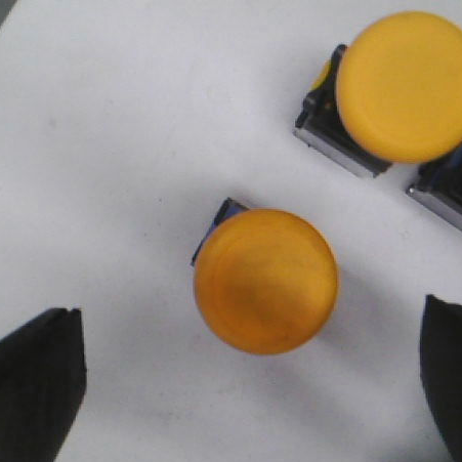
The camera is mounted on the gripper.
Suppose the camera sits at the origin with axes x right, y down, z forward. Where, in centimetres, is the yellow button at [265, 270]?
(0.4, 1.2, 13.0)
